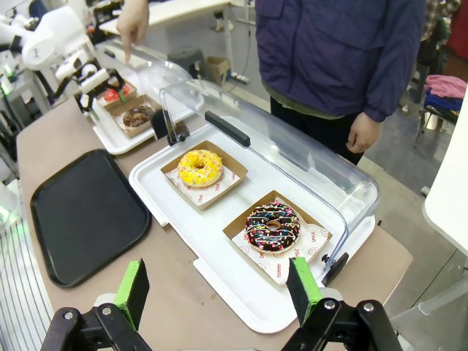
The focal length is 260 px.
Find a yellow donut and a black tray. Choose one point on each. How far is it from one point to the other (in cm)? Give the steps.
Yellow donut: pixel (200, 166), depth ≈ 55.5 cm
Black tray: pixel (90, 216), depth ≈ 52.8 cm
Offset across the image ≈ 27.3 cm
Depth offset = 55.5 - 52.8 = 2.7 cm
Distance = √(offset across the image² + depth offset²) = √(27.3² + 2.7²) = 27.4 cm
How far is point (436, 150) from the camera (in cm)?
162.3
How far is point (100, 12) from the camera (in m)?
2.146
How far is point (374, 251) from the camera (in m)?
0.425
